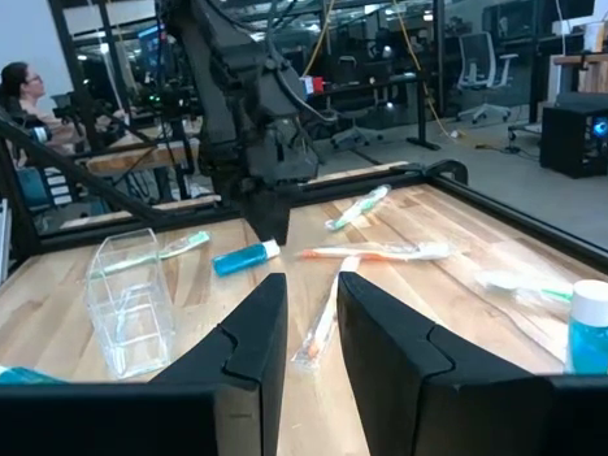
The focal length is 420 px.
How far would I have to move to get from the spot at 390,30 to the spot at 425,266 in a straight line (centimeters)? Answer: Estimated: 433.4cm.
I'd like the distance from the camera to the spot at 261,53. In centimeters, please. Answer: About 50.7cm from the camera.
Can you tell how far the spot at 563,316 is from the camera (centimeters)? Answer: About 38.9cm.
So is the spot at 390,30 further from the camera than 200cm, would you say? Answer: yes
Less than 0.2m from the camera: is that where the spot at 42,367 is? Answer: no
